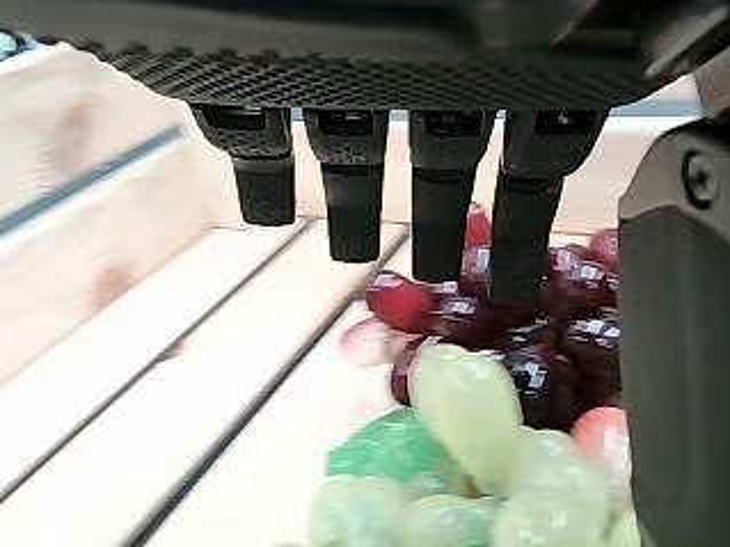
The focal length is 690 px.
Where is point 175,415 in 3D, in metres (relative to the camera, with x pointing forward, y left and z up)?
(0.275, 0.075, -0.057)

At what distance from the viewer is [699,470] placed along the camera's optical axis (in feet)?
0.250

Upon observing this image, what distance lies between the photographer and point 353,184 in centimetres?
13.6

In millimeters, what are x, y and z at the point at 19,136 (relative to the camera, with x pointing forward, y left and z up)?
(332, 160, 63)

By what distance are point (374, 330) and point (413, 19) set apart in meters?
0.214

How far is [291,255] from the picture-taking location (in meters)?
0.374

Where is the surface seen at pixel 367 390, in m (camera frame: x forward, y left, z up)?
(0.261, -0.001, -0.044)

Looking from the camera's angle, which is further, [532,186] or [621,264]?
[532,186]

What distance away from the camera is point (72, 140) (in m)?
0.351

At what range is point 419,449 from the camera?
5.96 inches

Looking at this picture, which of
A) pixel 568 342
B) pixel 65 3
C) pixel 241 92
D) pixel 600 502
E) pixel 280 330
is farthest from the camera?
pixel 280 330

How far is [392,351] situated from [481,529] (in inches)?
5.27

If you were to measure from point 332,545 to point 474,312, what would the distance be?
119 millimetres

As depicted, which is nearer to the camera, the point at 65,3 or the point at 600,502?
the point at 65,3

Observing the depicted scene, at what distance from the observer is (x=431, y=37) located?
0.210 feet

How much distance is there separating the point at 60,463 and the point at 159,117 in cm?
20.5

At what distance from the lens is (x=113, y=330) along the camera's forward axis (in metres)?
0.342

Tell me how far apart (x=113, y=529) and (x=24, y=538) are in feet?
0.105

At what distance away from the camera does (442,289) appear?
0.818 feet

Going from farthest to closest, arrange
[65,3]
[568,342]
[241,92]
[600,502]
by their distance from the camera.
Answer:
1. [568,342]
2. [600,502]
3. [241,92]
4. [65,3]

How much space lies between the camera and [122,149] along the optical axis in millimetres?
374

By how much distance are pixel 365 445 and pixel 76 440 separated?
161 mm

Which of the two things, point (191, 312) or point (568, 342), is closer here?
point (568, 342)
